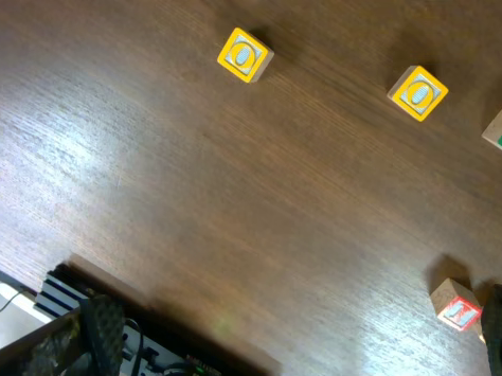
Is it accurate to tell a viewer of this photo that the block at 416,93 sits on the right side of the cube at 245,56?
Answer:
yes
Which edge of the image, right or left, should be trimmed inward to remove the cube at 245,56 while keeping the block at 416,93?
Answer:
left
